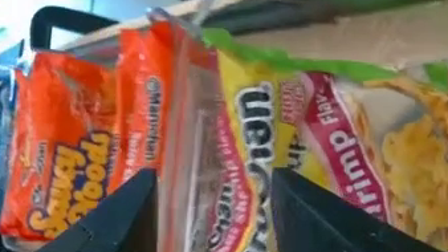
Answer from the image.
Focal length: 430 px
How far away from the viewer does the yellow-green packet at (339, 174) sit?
around 0.147 m
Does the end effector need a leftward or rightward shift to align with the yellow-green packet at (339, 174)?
right
